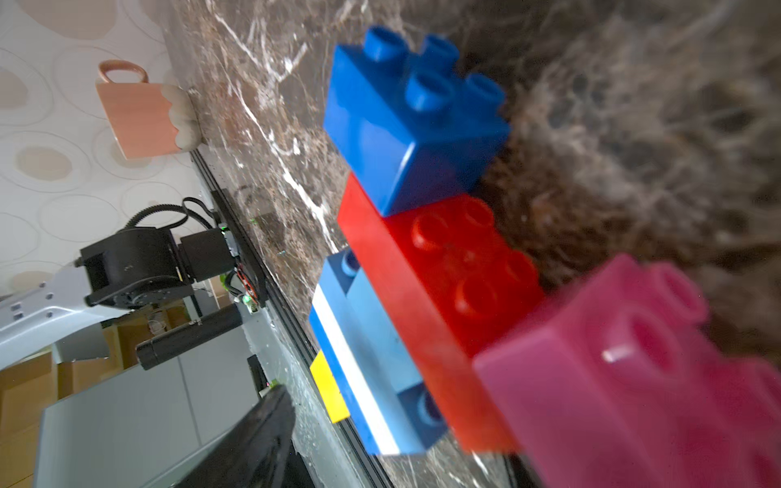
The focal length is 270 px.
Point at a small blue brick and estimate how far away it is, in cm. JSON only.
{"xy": [416, 129], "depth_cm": 5.0}
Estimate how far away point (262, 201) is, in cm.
25.9
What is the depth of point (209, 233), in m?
0.394
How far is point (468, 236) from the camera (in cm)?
6.5
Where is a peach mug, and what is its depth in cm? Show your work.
Pixel: (150, 112)
Edge pixels: (130, 62), (166, 153)
Span in pixels = √((166 - 130)² + (153 - 62)²) = 98 px
Real span ≈ 13.1 cm
Depth = focal length · real span / span in pixels = 270 · 13.1 / 98 = 36.1 cm
